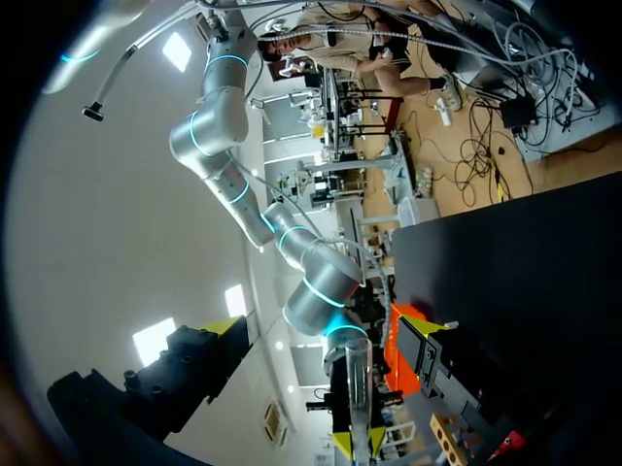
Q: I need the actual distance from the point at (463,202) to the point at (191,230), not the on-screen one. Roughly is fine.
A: They're about 284cm apart.
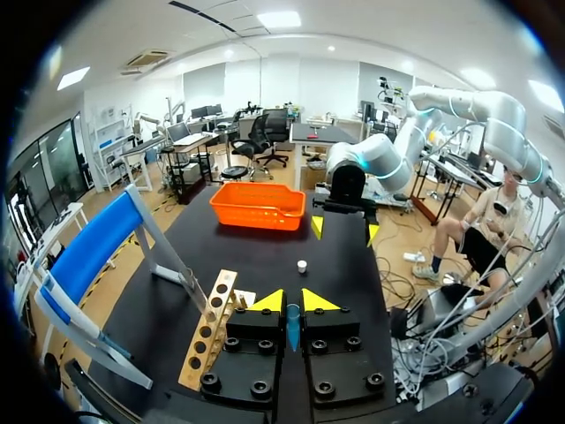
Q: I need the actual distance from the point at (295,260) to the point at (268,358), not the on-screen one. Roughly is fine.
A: They're about 43cm apart.
